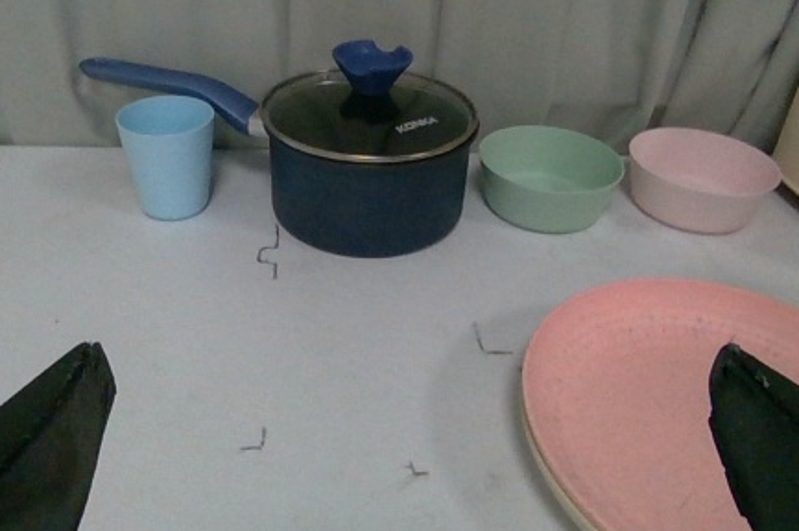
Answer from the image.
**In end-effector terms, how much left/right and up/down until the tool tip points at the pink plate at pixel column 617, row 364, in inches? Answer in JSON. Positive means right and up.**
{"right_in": 6.6, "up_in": -9.6}

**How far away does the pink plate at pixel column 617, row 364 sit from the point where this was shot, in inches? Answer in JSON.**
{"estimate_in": 17.6}

